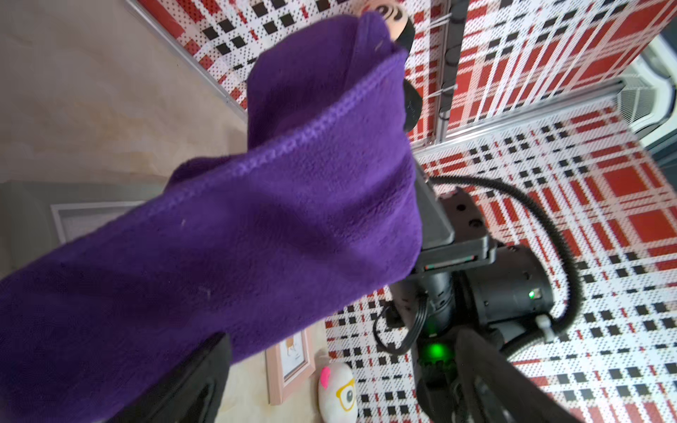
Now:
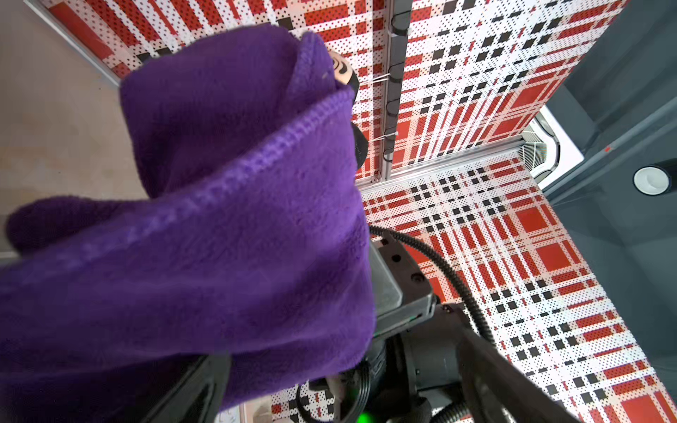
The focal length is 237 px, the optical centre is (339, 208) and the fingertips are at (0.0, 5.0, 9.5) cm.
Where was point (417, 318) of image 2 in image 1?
[473, 261]
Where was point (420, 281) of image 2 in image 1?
[477, 227]
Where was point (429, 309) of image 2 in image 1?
[487, 254]
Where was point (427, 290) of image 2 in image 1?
[482, 234]
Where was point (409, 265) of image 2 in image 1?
[471, 213]
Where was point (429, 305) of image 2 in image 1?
[485, 249]
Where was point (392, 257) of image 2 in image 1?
[457, 206]
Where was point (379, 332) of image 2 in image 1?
[434, 265]
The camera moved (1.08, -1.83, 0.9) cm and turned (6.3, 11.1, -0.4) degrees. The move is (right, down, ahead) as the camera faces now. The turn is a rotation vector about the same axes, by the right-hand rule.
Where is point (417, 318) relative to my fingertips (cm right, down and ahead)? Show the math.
Match in image 1: (473, 261)
Lens distortion: small, but non-square pixels can throw off triangulation
Depth by eye ≈ 14.1 cm
Right of the camera ≈ 4.6 cm
Down from the camera ≈ 6.1 cm
Offset = (right, down, depth) - fingertips = (4.6, 6.1, 14.1) - (0.0, 5.0, 9.5) = (4.6, 1.1, 4.6) cm
If I closed now, would that point be between the fingertips? no
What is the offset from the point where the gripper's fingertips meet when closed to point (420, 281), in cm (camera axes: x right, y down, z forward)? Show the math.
Match in image 1: (477, 227)
Lens distortion: small, but non-square pixels can throw off triangulation
Depth by eye ≈ 14.0 cm
Right of the camera ≈ 4.7 cm
Down from the camera ≈ 4.1 cm
Offset = (right, down, depth) - fingertips = (4.7, 4.1, 14.0) - (0.0, 5.0, 9.5) = (4.7, -0.9, 4.5) cm
If I closed now, would that point be between the fingertips? no
